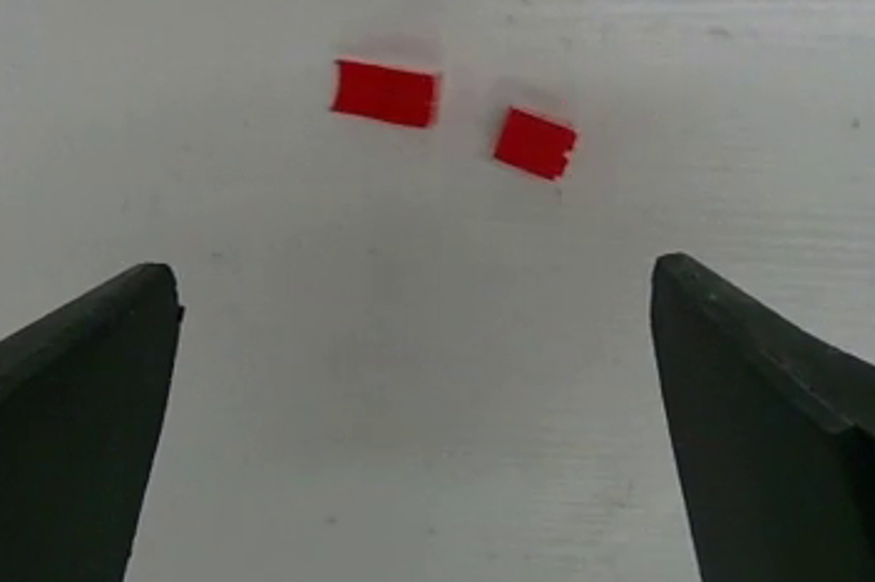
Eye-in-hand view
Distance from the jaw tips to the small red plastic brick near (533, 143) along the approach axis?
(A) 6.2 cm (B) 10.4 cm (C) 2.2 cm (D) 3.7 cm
(B) 10.4 cm

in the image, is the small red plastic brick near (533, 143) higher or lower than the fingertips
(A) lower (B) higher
(B) higher

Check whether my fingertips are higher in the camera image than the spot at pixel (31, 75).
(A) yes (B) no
(B) no

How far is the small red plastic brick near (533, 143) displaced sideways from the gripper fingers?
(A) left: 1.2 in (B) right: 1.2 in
(B) right: 1.2 in

